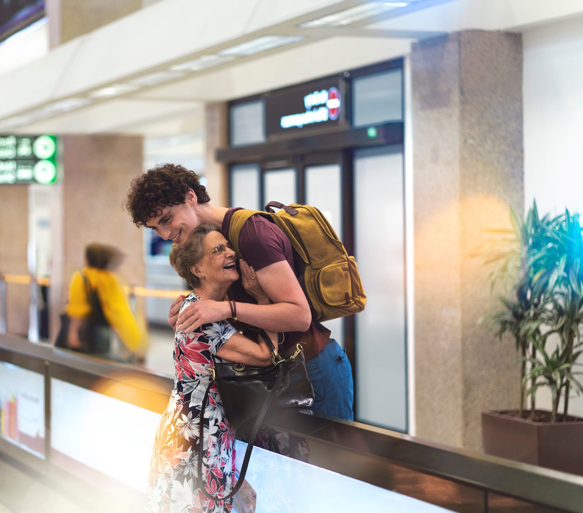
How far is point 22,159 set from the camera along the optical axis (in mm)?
11164

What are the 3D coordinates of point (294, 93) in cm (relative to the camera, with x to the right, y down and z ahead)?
(3, -172, 748)

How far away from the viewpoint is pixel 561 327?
4648 millimetres

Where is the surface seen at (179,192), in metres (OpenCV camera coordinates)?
(-0.37, -0.21, 2.36)

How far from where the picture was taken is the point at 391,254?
6.69m

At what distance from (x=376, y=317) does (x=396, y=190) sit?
1244mm

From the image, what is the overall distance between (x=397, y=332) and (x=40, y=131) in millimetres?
7485

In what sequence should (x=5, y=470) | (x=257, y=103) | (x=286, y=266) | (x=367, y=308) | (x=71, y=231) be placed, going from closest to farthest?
(x=286, y=266)
(x=5, y=470)
(x=367, y=308)
(x=257, y=103)
(x=71, y=231)

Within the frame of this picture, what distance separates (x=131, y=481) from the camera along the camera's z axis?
372 cm

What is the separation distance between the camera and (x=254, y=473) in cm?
263

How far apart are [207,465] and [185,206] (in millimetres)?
858

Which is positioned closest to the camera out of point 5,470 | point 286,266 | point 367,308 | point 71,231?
point 286,266

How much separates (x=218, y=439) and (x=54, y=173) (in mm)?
10055

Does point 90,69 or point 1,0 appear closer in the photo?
point 90,69

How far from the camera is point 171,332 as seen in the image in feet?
46.0

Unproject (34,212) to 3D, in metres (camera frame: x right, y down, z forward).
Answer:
(-7.05, -1.20, 19.41)

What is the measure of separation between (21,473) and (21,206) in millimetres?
12248

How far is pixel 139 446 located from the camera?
3.65 metres

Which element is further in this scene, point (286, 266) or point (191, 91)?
point (191, 91)

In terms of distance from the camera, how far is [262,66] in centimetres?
780

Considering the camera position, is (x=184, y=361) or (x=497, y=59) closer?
(x=184, y=361)

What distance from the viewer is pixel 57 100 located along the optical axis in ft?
25.9

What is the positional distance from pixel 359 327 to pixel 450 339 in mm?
1830
